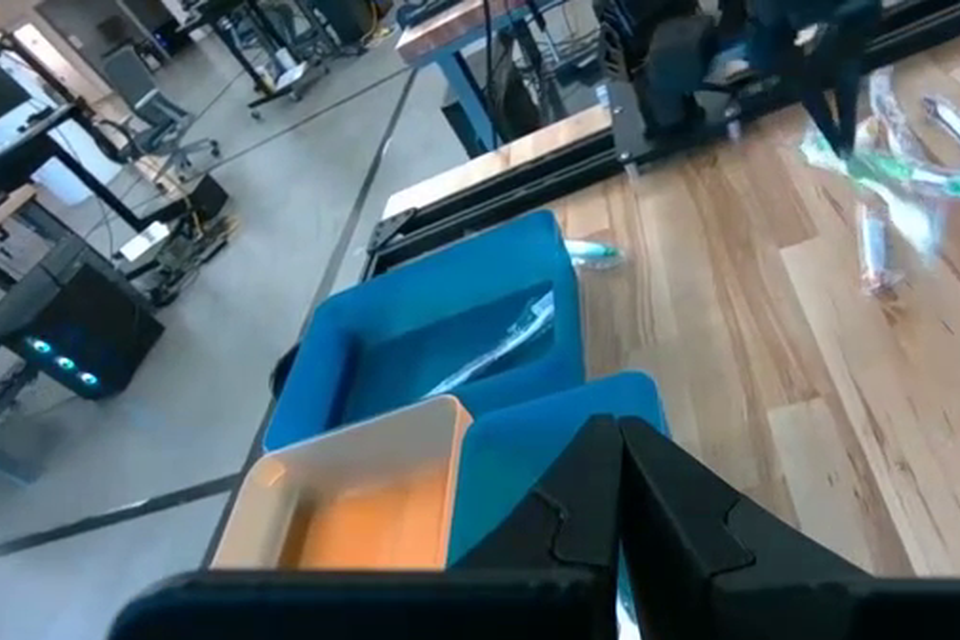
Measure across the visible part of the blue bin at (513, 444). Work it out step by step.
Physical size ≈ 13.5 cm
Opposite edges: (455, 497), (648, 378)
Size in the image = √((648 − 455)² + (497 − 378)²) = 227 px
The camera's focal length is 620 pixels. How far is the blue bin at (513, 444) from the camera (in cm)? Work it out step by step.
Depth = focal length × physical size / size in the image = 620 × 13.5 / 227 = 36.9 cm
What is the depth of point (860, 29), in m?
0.338
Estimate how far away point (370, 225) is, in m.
3.135
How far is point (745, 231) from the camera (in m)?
0.502
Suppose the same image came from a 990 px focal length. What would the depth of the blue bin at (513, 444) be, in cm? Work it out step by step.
Depth = focal length × physical size / size in the image = 990 × 13.5 / 227 = 58.9 cm
